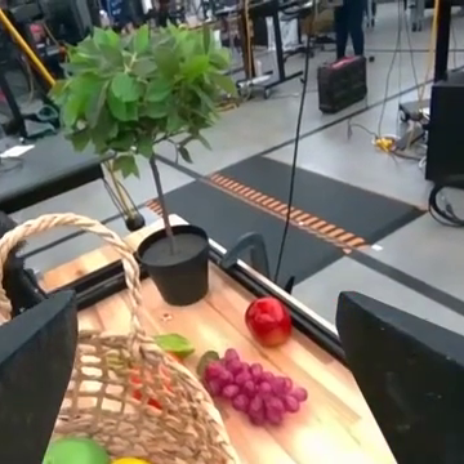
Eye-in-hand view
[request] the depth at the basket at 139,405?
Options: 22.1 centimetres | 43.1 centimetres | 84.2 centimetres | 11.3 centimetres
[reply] 43.1 centimetres
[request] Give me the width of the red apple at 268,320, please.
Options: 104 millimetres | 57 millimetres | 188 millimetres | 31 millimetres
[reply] 57 millimetres
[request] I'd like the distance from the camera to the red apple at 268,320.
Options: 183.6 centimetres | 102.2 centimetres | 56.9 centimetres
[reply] 56.9 centimetres
